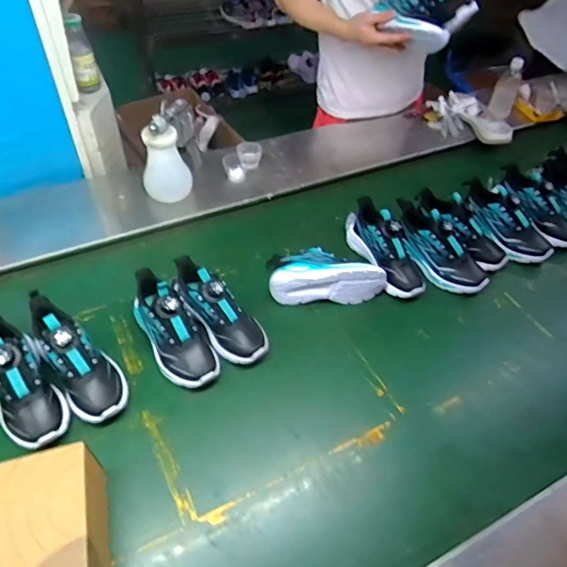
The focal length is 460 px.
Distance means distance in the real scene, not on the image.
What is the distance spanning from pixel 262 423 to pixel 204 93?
198.2 centimetres

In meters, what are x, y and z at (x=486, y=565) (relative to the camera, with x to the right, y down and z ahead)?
(0.273, 0.379, 0.615)

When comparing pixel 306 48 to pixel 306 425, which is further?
pixel 306 48

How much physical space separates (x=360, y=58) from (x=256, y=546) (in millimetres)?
1138

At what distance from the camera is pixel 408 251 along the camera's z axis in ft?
3.208

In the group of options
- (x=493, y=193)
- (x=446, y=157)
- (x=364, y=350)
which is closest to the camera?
(x=364, y=350)

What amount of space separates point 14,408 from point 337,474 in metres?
0.512

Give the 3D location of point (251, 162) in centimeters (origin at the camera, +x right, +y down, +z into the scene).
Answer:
(-7.9, -30.3, 114.9)

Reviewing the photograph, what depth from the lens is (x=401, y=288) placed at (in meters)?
0.925

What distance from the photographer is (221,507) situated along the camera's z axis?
676 mm

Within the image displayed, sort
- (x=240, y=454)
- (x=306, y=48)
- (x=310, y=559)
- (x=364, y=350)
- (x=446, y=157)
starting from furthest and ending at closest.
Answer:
1. (x=306, y=48)
2. (x=446, y=157)
3. (x=364, y=350)
4. (x=240, y=454)
5. (x=310, y=559)

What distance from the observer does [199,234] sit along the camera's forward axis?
1024mm

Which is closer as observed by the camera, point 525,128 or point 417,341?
point 417,341

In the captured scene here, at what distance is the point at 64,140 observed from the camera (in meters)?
1.055

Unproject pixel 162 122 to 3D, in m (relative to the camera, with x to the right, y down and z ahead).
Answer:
(-0.253, -0.337, 0.959)

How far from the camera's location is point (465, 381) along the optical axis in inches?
32.47

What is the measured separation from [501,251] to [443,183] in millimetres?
202

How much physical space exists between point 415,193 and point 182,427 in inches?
27.80

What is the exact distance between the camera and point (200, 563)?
624mm

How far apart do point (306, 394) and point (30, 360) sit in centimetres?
45.1

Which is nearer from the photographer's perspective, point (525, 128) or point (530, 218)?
point (530, 218)

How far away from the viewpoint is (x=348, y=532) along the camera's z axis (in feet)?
2.184

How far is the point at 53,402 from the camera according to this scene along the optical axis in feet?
2.430
